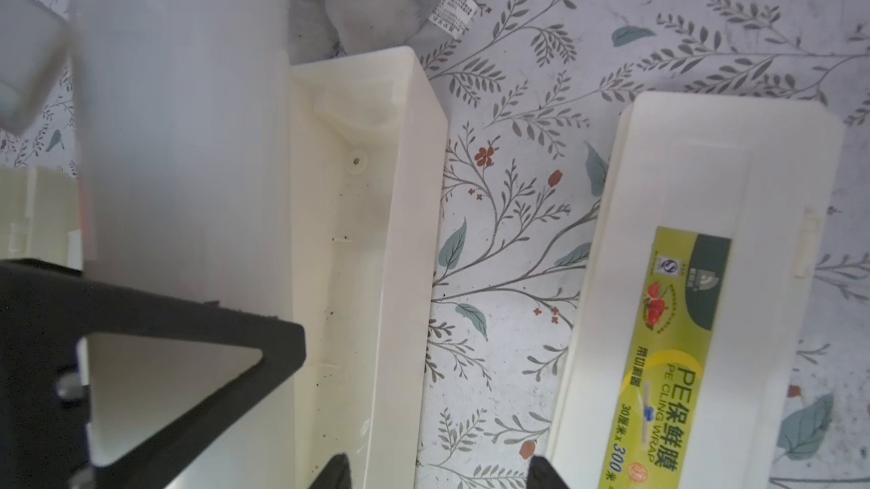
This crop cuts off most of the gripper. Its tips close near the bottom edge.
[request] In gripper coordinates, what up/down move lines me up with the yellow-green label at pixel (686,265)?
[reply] Up by 0.9 in
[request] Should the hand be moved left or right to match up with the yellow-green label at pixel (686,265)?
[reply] Right
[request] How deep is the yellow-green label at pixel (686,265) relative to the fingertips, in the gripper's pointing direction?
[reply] 3.2 in
